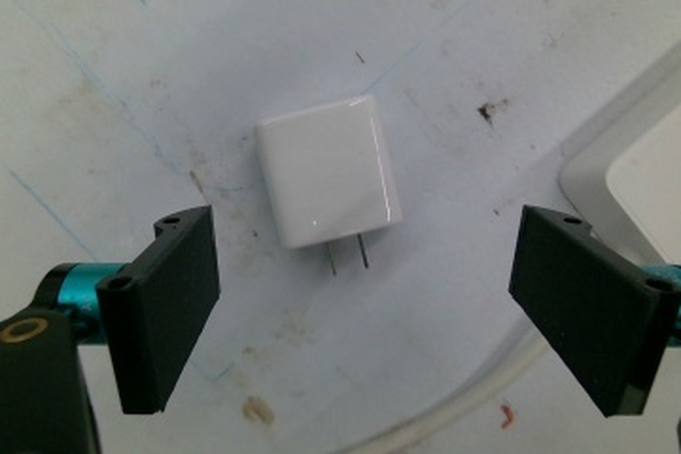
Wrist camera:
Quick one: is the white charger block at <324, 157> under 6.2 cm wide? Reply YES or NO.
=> YES
